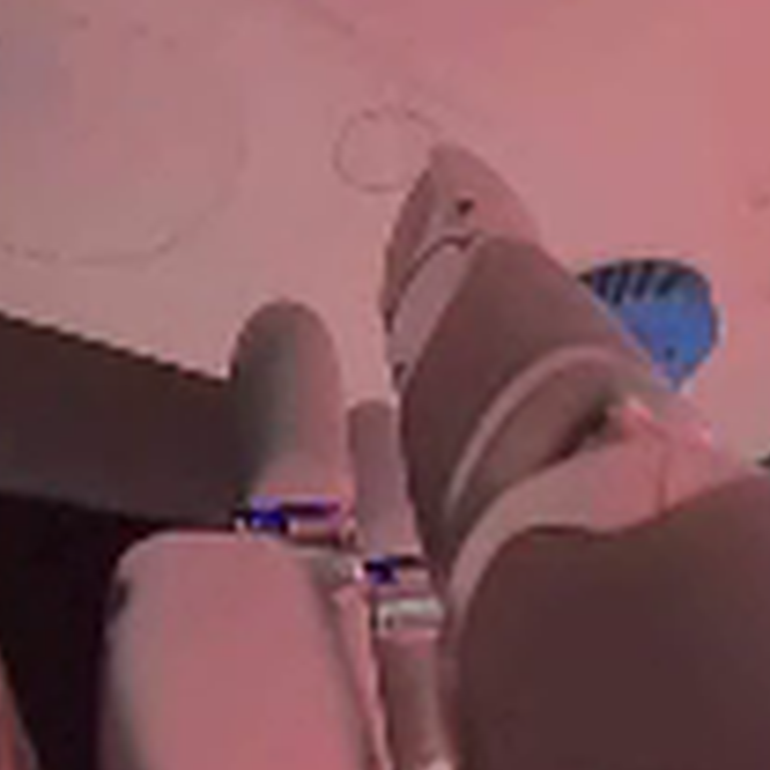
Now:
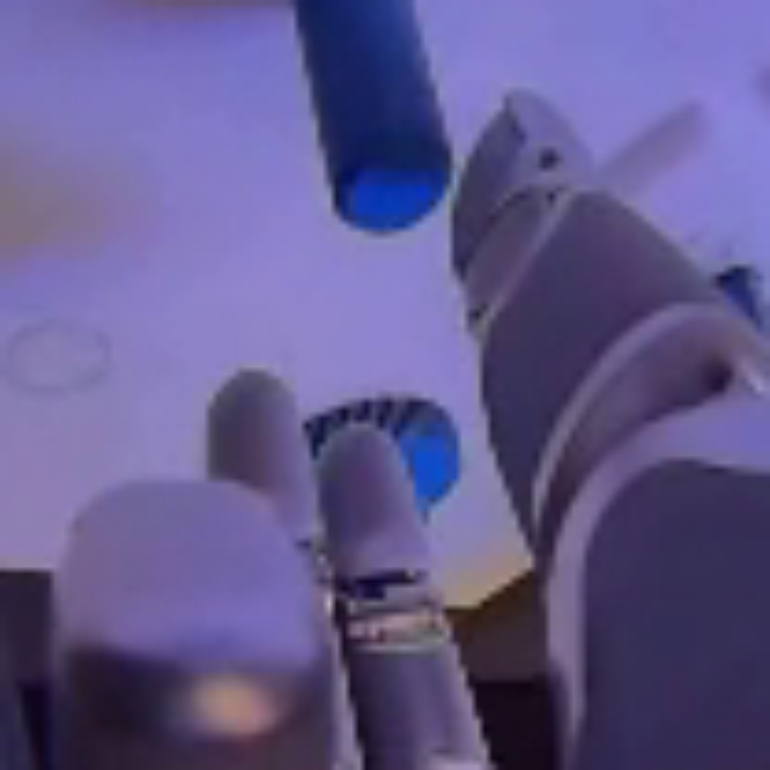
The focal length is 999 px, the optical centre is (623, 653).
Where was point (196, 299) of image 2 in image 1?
[544, 108]
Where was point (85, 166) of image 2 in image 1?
out of view
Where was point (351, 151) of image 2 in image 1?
out of view
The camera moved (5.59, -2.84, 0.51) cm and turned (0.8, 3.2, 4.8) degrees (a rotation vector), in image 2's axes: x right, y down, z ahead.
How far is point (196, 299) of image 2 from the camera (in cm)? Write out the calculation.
In image 1: (544, 108)
Lens distortion: too large to triangulate
Estimated depth ≈ 19.9 cm
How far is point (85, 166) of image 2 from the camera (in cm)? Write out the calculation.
In image 1: out of view, so can't triangulate
Estimated depth ≈ 15.4 cm
